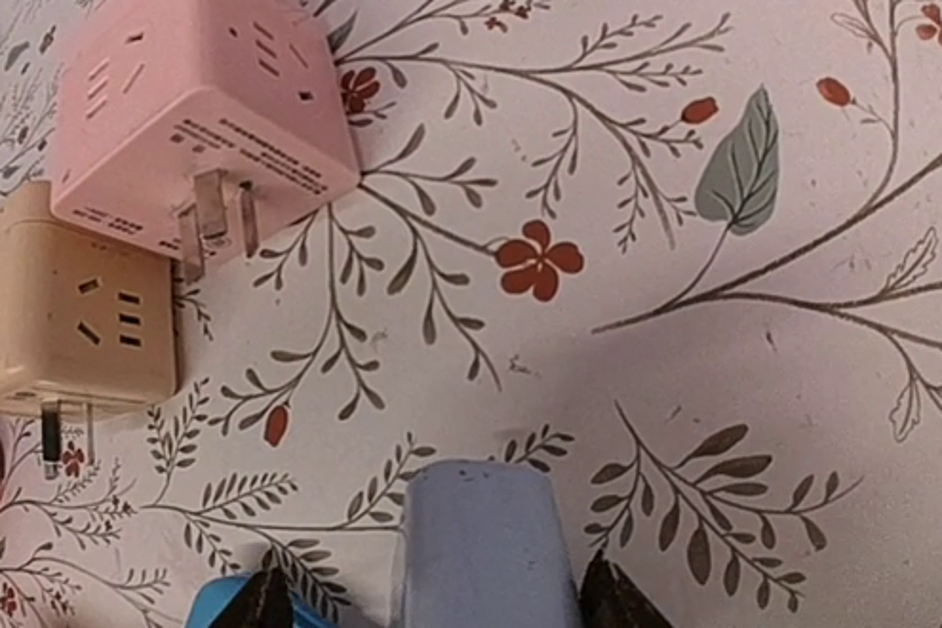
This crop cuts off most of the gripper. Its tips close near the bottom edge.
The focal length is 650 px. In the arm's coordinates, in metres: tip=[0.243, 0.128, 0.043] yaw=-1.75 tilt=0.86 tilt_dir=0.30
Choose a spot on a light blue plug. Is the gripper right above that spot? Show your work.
Light blue plug: at (480, 594)
Spot straight below the gripper: (435, 599)
Error right in the picture ≈ 0.011 m
Error up in the picture ≈ 0.003 m
Picture right, in the arm's axes = (cos(yaw), sin(yaw)) = (cos(-1.75), sin(-1.75)) = (-0.178, -0.984)
Picture up, in the arm's axes = (-sin(yaw), cos(yaw)) = (0.984, -0.178)
Move = error right × picture right + error up × picture up = 0.011 × (-0.178, -0.984) + 0.003 × (0.984, -0.178) = (0.001, -0.011) m
Goal = tip + move = (0.243, 0.128) + (0.001, -0.011) = (0.244, 0.117) m
Length of the move = √(0.001² + (-0.011)²) = 0.011 m
Lined up (within 0.02 m)? 0.011 < 0.02, so yes
